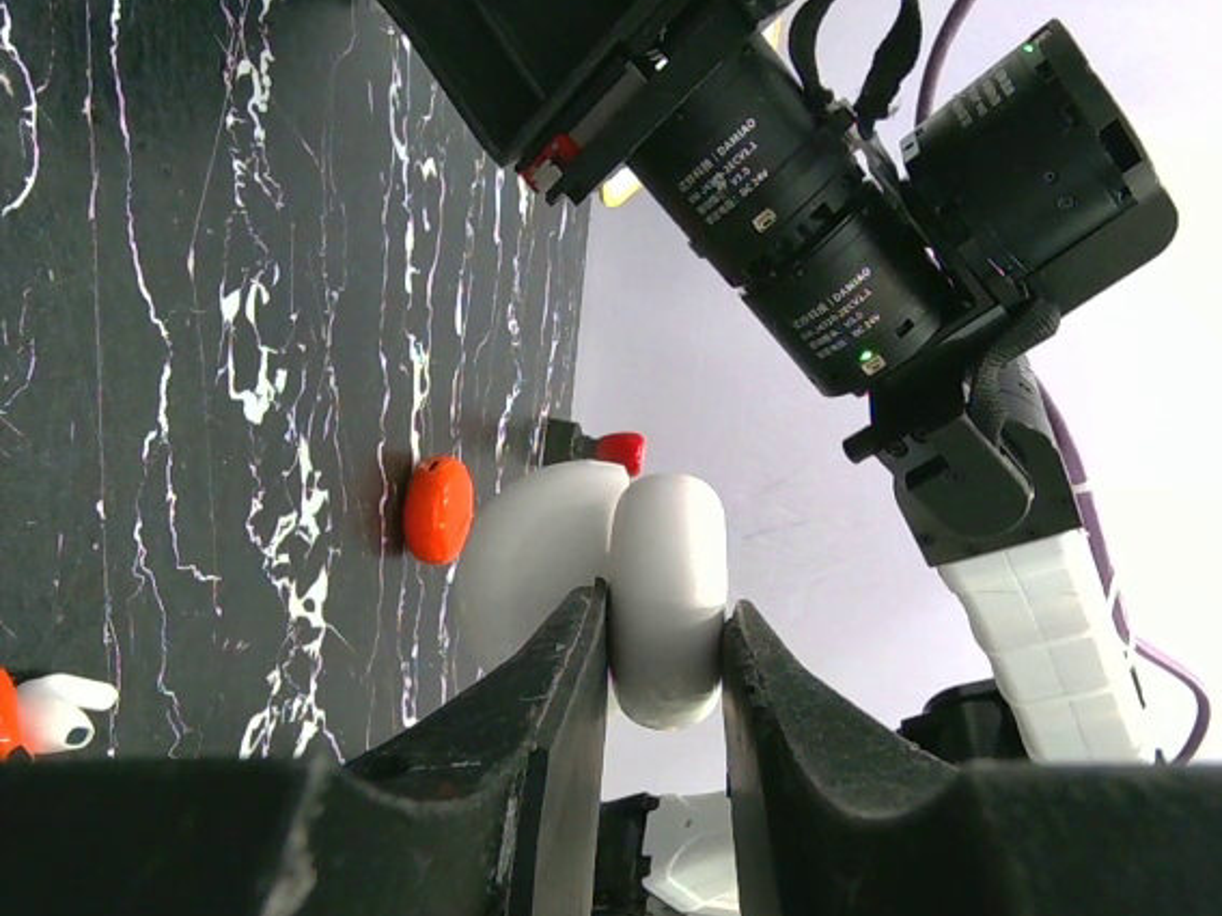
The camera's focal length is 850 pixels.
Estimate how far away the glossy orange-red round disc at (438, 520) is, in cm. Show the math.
Physical span ≈ 4.7 cm
Edges: (438, 458), (438, 563)
Apparent span = 563 − 458 = 105 px
Distance = focal length × physical span ÷ apparent span = 850 × 4.7 ÷ 105 = 38.0 cm
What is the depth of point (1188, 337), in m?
0.74
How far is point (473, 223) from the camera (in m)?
0.41
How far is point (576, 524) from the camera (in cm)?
15.5
